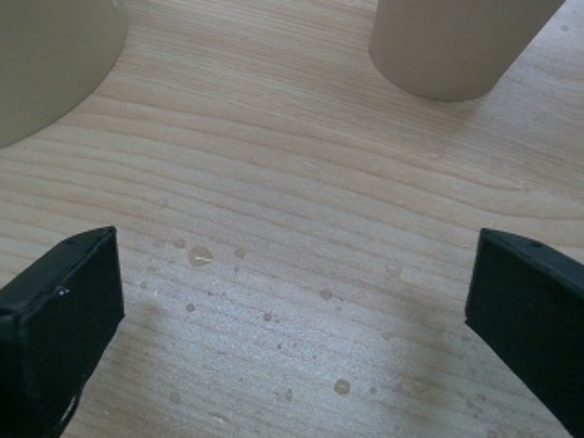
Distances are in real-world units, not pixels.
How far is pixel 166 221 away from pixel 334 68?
92mm

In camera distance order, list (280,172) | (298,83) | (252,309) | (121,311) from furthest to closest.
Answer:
1. (298,83)
2. (280,172)
3. (252,309)
4. (121,311)

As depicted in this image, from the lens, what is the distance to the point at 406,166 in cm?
14.1

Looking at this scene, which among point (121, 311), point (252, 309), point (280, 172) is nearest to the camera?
point (121, 311)

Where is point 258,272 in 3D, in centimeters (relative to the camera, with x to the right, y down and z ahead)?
(-1.0, 1.6, 11.7)

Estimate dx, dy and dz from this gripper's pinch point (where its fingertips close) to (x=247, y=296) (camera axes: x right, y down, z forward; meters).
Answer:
(-0.012, 0.016, 0.000)

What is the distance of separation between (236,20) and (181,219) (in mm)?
100

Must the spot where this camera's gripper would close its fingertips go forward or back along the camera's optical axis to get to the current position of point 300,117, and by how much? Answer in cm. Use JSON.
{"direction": "forward", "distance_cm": 3.4}

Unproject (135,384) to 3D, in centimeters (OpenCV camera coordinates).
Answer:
(-4.0, 4.3, 9.9)

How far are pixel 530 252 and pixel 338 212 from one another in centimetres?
6.0

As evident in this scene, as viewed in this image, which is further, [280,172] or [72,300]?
[280,172]

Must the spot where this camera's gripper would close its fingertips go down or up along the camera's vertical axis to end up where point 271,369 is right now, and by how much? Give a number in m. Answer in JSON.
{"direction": "down", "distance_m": 0.033}

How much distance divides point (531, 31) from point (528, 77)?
38 millimetres

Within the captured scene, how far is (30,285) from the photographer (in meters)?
0.060

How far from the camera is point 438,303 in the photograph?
0.388ft

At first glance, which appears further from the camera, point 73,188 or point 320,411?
point 73,188

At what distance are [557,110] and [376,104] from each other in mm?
70

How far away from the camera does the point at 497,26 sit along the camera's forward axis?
0.416 feet

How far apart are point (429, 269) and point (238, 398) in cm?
6.7

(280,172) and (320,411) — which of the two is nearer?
(320,411)

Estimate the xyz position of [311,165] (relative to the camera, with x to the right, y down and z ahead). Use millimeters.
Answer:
(6, -18, 137)

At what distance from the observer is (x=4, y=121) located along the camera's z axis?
0.399 feet

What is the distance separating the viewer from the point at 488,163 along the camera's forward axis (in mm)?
145

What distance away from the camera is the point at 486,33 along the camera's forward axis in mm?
129

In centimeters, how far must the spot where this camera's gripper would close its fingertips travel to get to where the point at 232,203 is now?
2.6

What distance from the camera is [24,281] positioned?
0.061 metres

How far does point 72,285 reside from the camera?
65 mm
